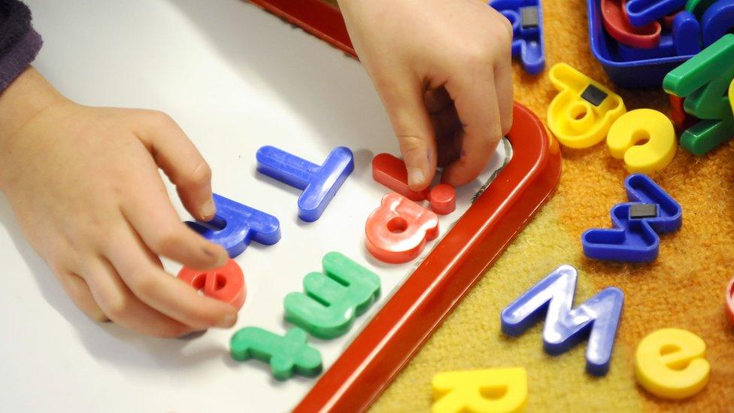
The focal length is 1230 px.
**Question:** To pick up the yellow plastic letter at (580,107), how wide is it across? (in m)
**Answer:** 0.028 metres

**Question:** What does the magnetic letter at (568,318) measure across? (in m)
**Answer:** 0.035 metres

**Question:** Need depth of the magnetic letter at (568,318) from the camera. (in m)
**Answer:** 0.410 metres

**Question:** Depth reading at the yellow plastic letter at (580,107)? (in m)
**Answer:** 0.474 metres

